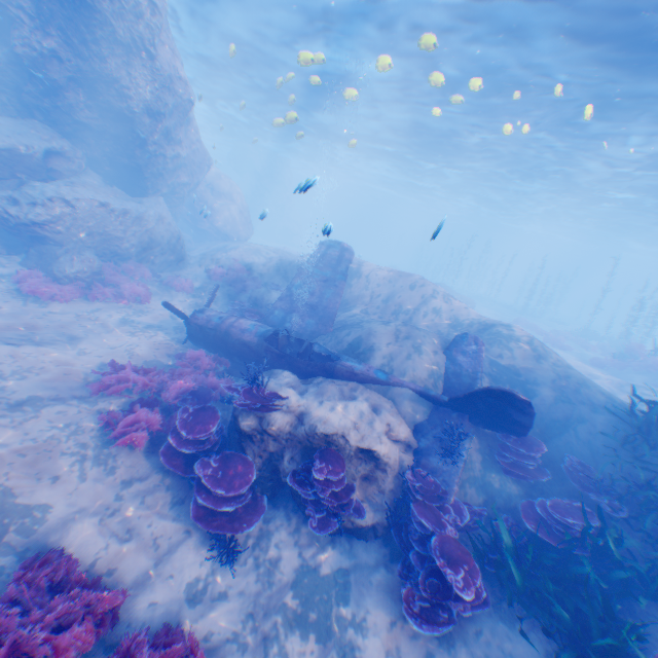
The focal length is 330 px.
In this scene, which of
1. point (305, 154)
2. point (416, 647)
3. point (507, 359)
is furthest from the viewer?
point (305, 154)

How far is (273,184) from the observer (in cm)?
5169

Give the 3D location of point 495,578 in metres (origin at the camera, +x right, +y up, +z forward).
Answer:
(3.18, -4.77, 6.30)

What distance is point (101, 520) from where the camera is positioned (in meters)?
5.84

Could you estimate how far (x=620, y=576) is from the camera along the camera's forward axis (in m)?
5.93

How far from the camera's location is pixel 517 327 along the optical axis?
1249 cm

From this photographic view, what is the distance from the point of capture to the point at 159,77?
13484 mm

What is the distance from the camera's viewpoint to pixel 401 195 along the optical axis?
195 ft

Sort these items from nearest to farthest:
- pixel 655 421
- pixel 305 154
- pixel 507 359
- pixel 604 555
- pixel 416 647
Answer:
pixel 416 647
pixel 604 555
pixel 655 421
pixel 507 359
pixel 305 154

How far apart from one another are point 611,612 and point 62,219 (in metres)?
18.1

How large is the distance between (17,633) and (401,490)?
6.22m

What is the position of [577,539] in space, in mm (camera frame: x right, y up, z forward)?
(4982, -4219, 6602)

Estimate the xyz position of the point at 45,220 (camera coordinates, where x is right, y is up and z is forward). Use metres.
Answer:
(-10.24, 3.92, 11.90)

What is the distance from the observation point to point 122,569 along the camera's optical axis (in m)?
5.41

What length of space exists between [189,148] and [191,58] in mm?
8724

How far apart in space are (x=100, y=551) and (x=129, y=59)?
646 inches

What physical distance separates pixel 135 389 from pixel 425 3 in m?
16.2

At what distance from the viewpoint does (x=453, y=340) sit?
33.0 feet

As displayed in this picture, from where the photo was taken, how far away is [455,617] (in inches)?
225

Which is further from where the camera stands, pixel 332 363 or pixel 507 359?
pixel 507 359

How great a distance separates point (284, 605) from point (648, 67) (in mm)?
20070

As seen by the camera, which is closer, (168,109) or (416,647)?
(416,647)
